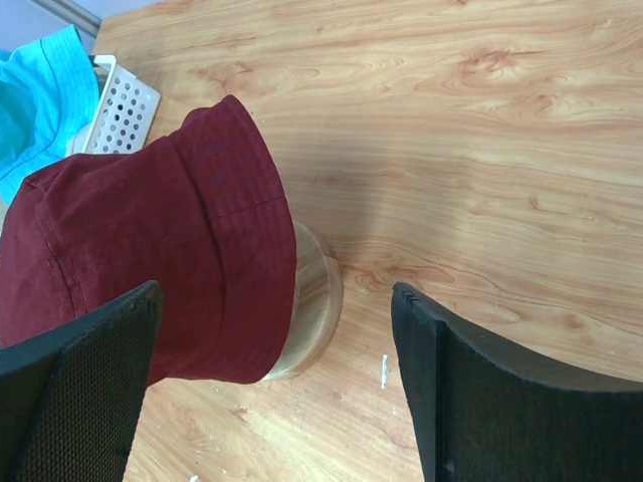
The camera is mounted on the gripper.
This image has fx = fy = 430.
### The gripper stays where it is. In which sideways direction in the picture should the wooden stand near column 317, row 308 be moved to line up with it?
left

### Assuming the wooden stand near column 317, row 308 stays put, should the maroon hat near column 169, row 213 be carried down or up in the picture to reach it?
down

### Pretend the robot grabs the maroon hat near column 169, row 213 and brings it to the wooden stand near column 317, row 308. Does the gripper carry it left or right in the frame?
right

